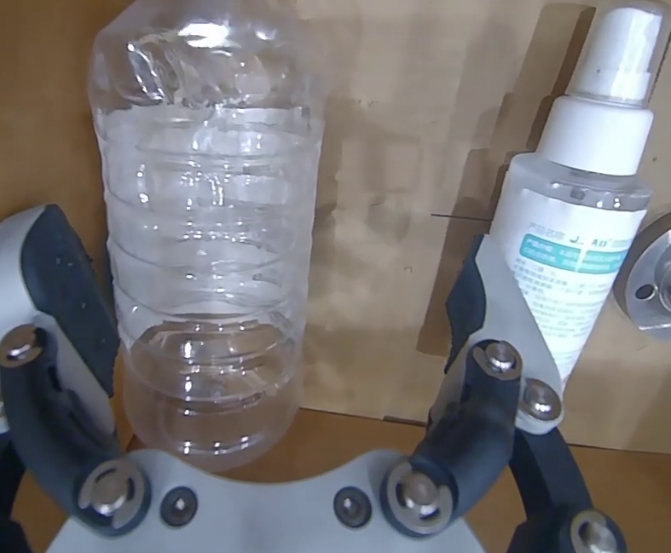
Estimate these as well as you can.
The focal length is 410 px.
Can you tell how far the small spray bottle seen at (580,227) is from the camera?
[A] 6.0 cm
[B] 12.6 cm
[B]
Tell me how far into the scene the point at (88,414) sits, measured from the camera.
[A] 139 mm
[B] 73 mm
[B]
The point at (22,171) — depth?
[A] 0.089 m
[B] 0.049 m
[A]
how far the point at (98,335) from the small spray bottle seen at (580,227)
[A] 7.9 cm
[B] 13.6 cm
[B]
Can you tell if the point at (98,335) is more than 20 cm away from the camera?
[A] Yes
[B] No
[B]
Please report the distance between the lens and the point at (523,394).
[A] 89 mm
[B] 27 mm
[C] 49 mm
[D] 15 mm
[A]
